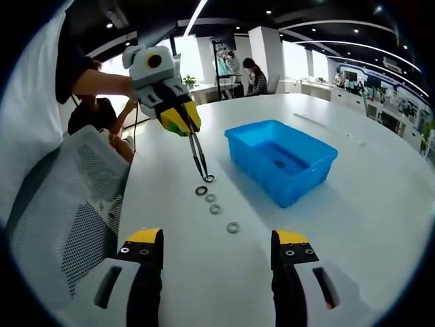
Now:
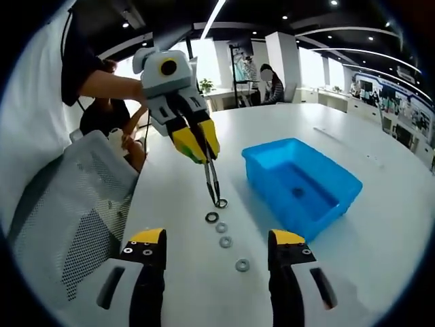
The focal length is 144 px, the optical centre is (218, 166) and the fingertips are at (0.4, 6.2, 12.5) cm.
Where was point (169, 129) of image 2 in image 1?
[157, 111]
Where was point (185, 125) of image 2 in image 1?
[171, 106]
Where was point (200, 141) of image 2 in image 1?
[184, 117]
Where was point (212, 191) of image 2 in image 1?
[199, 164]
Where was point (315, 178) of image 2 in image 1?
[293, 152]
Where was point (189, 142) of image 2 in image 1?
[175, 119]
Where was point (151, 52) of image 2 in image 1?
[139, 49]
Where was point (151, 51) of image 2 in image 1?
[138, 48]
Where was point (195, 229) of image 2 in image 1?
[186, 203]
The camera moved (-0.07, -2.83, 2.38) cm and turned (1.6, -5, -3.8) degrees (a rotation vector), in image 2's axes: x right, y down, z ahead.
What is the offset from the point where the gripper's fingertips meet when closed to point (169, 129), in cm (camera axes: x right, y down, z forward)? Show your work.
Same point in image 1: (157, 111)
Lens distortion: too large to triangulate
Depth by eye ≈ 15.8 cm
Right of the camera ≈ -5.7 cm
Down from the camera ≈ -4.4 cm
From the fingertips = (right, down, depth) - fingertips = (-5.7, -4.4, 15.8) - (0.4, 6.2, 12.5) = (-6.1, -10.6, 3.3) cm
Is that point where the fingertips would close? no
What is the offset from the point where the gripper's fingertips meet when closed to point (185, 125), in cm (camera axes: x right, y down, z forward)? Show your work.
Same point in image 1: (171, 106)
Lens distortion: too large to triangulate
Depth by eye ≈ 16.1 cm
Right of the camera ≈ -3.8 cm
Down from the camera ≈ -4.9 cm
From the fingertips = (right, down, depth) - fingertips = (-3.8, -4.9, 16.1) - (0.4, 6.2, 12.5) = (-4.2, -11.1, 3.6) cm
Is that point where the fingertips would close? no
